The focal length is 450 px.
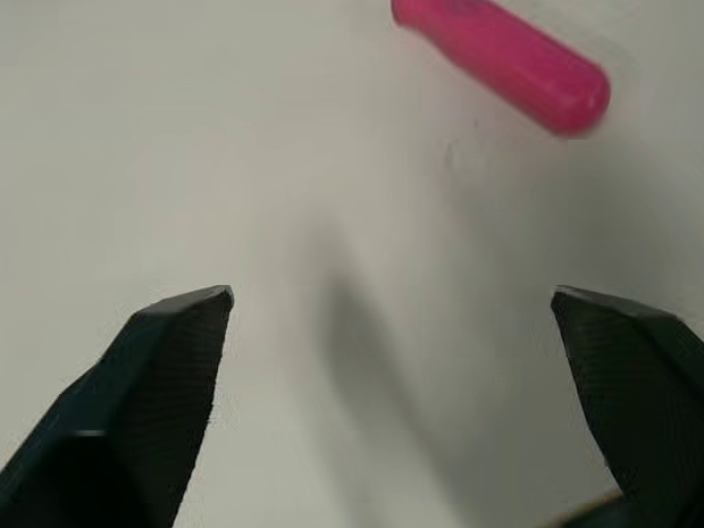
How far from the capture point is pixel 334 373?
0.469 ft

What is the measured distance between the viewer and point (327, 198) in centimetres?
15.6

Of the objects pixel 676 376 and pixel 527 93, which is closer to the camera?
pixel 676 376

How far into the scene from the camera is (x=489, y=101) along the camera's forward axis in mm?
160

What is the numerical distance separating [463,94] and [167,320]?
0.440 ft

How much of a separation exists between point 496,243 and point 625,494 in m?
0.088

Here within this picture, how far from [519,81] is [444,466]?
4.88 inches

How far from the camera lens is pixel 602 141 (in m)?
0.152

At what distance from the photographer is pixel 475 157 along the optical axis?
15.6 cm

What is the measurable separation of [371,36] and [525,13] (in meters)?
0.058

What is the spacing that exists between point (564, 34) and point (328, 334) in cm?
13.9

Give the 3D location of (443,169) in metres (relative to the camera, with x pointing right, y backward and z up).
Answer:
(0.032, -0.156, 0.033)

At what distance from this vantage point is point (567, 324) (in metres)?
0.094

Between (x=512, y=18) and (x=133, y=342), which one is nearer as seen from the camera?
(x=133, y=342)

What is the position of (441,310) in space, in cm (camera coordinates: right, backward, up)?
(2.9, -14.4, -1.5)

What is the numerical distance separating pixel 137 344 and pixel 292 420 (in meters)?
0.083

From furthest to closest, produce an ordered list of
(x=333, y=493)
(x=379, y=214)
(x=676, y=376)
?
(x=379, y=214) > (x=333, y=493) > (x=676, y=376)

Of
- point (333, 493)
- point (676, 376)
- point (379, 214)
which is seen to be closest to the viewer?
point (676, 376)

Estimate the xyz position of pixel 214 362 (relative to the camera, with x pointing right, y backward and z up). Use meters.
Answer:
(-0.027, -0.088, -0.019)

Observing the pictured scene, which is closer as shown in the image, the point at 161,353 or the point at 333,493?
the point at 161,353

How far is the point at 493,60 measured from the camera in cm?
14.7

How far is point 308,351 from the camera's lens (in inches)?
5.69

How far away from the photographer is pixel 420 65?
163 millimetres
